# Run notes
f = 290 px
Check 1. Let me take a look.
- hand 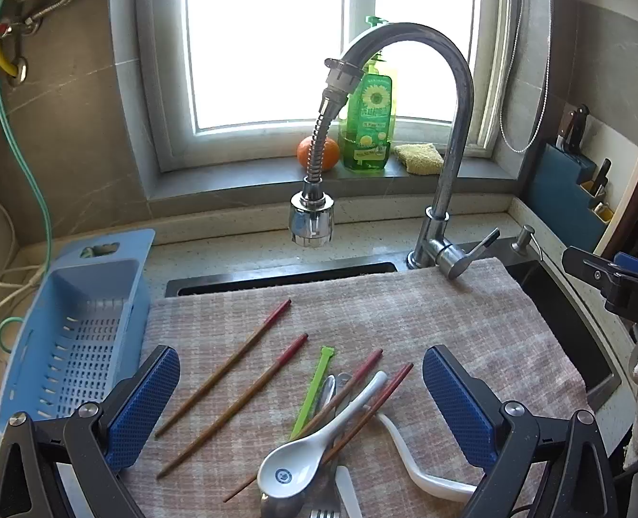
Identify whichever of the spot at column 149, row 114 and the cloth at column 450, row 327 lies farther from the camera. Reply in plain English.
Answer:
Out of the spot at column 149, row 114 and the cloth at column 450, row 327, the one further from the camera is the spot at column 149, row 114.
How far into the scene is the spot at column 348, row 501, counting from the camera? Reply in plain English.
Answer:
Looking through the camera, the spot at column 348, row 501 is about 18.6 centimetres away.
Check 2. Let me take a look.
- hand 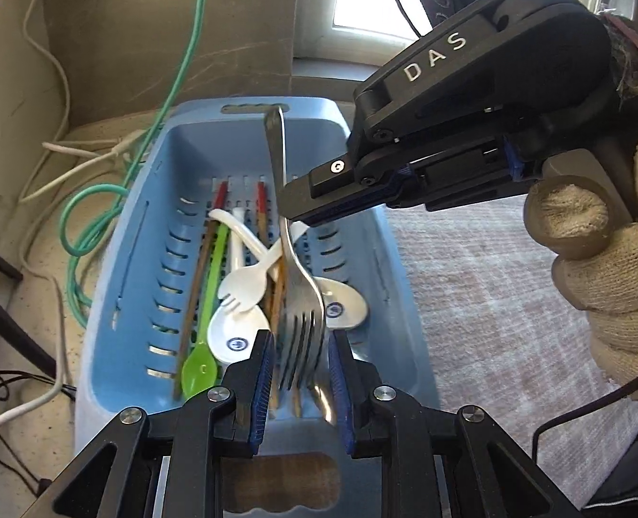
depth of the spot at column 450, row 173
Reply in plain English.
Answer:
Seen from the camera, the spot at column 450, row 173 lies at a depth of 12.2 centimetres.
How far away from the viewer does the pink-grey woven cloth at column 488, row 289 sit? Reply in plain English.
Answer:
The picture puts the pink-grey woven cloth at column 488, row 289 at a depth of 23.5 centimetres.
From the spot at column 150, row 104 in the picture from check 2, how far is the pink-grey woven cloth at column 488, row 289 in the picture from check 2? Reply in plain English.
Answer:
From the spot at column 150, row 104 in the picture from check 2 to the pink-grey woven cloth at column 488, row 289 in the picture from check 2 it is 48.0 centimetres.
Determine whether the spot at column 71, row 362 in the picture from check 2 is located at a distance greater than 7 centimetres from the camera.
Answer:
yes
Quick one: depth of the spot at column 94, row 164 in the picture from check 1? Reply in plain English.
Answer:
The spot at column 94, row 164 in the picture from check 1 lies at roughly 35.1 centimetres from the camera.
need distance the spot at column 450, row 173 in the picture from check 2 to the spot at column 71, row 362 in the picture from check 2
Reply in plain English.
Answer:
Going straight from the spot at column 450, row 173 in the picture from check 2 to the spot at column 71, row 362 in the picture from check 2 covers 29.8 centimetres.
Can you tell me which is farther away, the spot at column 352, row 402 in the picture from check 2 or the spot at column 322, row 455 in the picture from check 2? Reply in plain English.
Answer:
Measured from the camera, the farther of the spot at column 352, row 402 in the picture from check 2 and the spot at column 322, row 455 in the picture from check 2 is the spot at column 322, row 455 in the picture from check 2.
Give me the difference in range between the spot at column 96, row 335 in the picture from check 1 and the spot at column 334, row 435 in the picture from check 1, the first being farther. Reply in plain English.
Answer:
The range offset of the spot at column 96, row 335 in the picture from check 1 beyond the spot at column 334, row 435 in the picture from check 1 is 8.0 centimetres.
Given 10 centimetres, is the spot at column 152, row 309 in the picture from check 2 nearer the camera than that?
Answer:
no
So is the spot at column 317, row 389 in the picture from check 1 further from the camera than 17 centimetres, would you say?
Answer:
yes
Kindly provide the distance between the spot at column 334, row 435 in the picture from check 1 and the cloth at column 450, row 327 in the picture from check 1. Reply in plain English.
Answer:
The cloth at column 450, row 327 in the picture from check 1 lies at a distance from the spot at column 334, row 435 in the picture from check 1 of about 19.2 centimetres.
